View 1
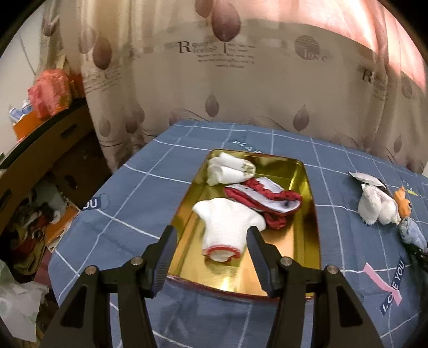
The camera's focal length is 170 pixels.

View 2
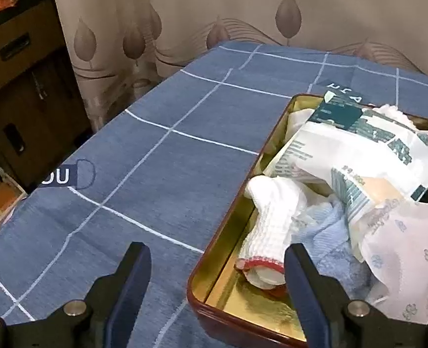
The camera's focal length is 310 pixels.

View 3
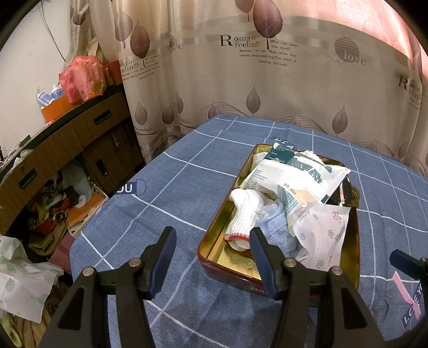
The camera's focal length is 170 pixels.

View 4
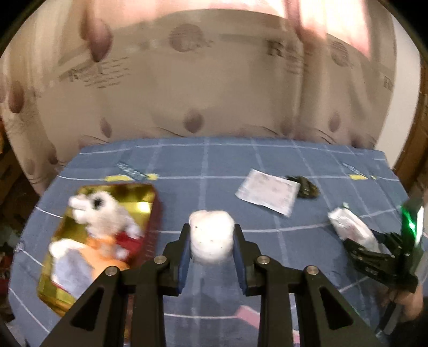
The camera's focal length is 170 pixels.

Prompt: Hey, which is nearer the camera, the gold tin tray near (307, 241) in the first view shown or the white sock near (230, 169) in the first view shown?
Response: The gold tin tray.

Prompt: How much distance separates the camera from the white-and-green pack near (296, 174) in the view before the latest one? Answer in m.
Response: Roughly 0.162 m.

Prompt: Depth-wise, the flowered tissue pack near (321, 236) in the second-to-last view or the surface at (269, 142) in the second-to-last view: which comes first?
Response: The flowered tissue pack near (321, 236) in the second-to-last view.

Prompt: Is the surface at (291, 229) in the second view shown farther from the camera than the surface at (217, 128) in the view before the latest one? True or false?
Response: False.

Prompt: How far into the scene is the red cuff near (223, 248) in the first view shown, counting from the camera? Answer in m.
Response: Roughly 0.160 m.

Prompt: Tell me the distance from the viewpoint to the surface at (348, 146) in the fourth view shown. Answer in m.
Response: Roughly 0.428 m.

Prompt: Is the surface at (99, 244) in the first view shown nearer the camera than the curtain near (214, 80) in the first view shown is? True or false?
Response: True.

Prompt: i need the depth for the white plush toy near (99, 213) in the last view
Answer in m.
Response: Roughly 0.177 m.

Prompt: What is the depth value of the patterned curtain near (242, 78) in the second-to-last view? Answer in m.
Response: Roughly 0.451 m.

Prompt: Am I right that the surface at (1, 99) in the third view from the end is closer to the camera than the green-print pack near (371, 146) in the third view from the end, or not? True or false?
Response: False.

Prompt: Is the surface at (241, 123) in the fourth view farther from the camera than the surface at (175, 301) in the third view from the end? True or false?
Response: True.

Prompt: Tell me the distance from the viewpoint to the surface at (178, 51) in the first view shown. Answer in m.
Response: Roughly 0.372 m.

